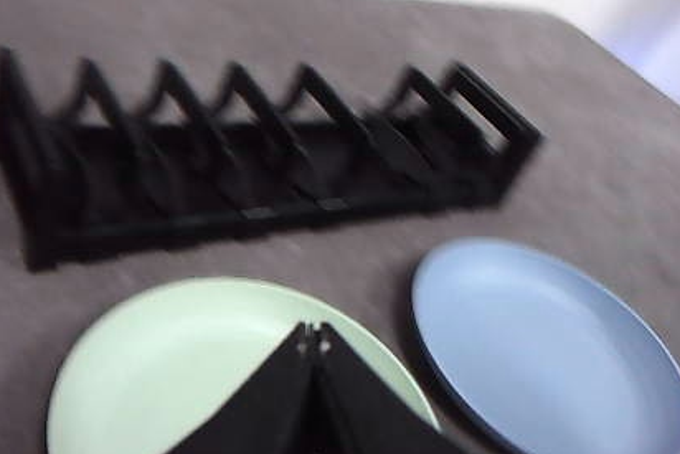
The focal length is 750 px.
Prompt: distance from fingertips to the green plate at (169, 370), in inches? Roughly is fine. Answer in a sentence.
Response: The Euclidean distance from the gripper fingertips to the green plate at (169, 370) is 11 inches.

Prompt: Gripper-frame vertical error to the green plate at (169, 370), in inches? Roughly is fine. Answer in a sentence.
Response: For the arm to point straight at the green plate at (169, 370), its up/down shift in the end effector's frame is 6 inches down.

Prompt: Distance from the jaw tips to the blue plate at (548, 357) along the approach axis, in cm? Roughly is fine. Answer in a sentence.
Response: Along where the gripper points, the separation between its tips and the blue plate at (548, 357) is 33 centimetres.

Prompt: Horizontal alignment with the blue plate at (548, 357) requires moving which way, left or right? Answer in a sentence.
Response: From the hand's current position, the blue plate at (548, 357) is to the right.

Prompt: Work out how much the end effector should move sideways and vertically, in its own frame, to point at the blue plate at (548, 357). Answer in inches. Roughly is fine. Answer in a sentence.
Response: The sideways and vertical offset from the gripper's axis to the blue plate at (548, 357) is 6 inches right and 8 inches down.

